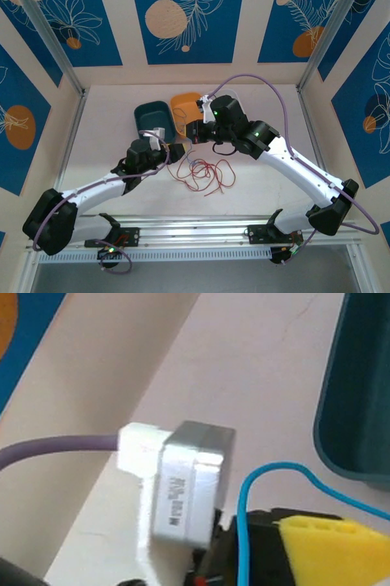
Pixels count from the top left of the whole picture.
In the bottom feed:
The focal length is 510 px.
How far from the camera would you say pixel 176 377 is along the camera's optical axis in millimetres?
676

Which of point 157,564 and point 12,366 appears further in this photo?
point 12,366

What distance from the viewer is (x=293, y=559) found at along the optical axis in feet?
0.806

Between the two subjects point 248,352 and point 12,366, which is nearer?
point 248,352

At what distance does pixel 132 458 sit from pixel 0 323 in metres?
0.499

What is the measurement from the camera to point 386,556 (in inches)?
9.48

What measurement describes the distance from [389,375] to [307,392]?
0.087 meters

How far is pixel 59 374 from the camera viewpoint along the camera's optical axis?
2.275ft

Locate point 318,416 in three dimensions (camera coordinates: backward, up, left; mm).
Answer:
(-417, 18, -102)

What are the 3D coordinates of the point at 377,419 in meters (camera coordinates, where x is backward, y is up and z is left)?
(-0.453, 0.018, -0.165)

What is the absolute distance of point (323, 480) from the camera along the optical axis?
0.467 m

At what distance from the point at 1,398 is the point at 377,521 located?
0.472 metres

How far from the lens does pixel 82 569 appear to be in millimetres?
639

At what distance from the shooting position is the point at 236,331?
636mm

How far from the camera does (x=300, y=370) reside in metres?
0.543

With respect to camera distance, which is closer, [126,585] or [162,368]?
[126,585]

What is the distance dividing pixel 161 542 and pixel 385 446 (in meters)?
0.302
